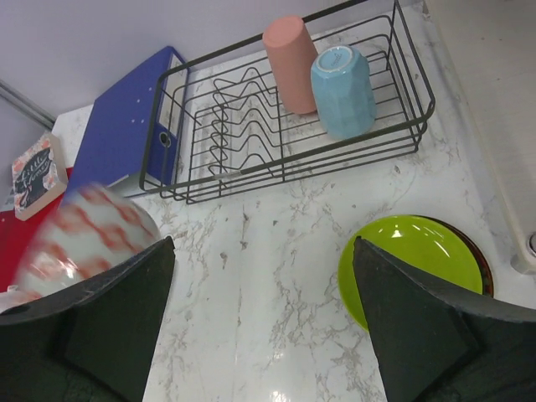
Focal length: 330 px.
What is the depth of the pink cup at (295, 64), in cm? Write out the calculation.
Real size: about 14.5 cm
Endpoints: (281, 18), (310, 112)
Size in the image = sqrt((310 - 281)^2 + (112 - 18)^2) = 98 px
Depth = focal length * real size / size in the image = 330 * 14.5 / 98 = 48.8 cm
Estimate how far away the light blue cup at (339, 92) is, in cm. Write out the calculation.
Real size: about 7.7 cm
Endpoints: (314, 97), (371, 87)
Size in the image = sqrt((371 - 314)^2 + (97 - 87)^2) = 58 px
Depth = focal length * real size / size in the image = 330 * 7.7 / 58 = 43.8 cm
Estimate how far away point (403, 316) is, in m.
0.095
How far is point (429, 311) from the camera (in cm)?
8.0
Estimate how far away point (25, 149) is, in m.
0.853
